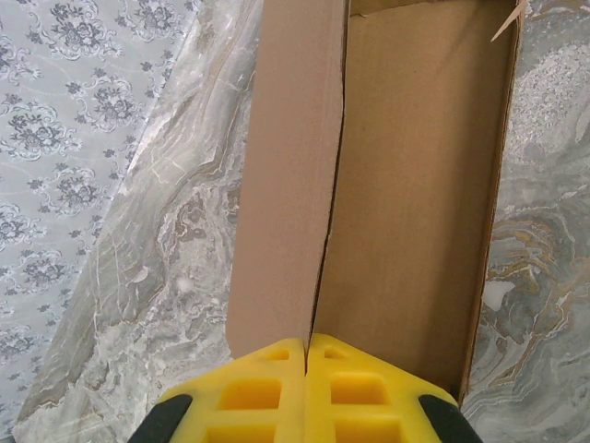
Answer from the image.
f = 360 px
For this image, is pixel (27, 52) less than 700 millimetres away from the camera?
Yes.
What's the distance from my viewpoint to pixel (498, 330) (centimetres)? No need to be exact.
~24 centimetres.
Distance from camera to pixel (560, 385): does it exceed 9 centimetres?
Yes.
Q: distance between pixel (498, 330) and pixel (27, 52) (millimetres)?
~469 millimetres.
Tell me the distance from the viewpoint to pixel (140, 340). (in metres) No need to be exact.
~0.41 metres.
